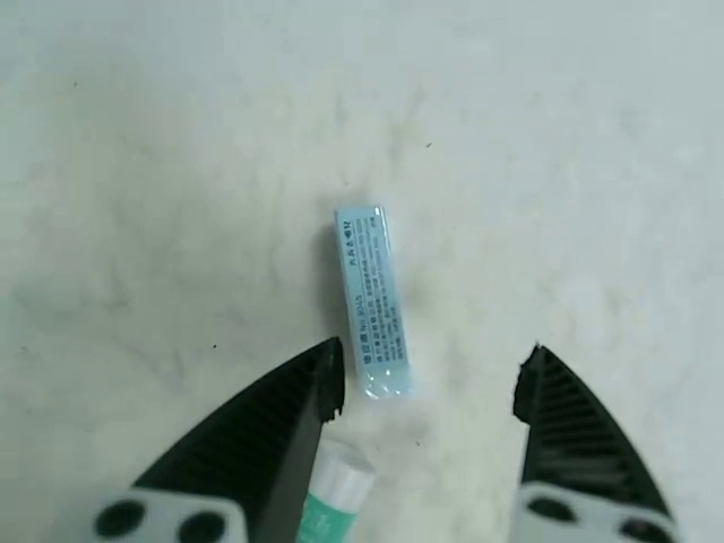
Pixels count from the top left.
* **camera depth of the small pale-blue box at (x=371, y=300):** 0.163 meters
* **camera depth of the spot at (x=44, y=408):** 0.175 meters
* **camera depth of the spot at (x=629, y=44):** 0.185 meters
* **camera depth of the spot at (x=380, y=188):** 0.182 meters
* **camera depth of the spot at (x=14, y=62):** 0.189 meters
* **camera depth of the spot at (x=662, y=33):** 0.185 meters
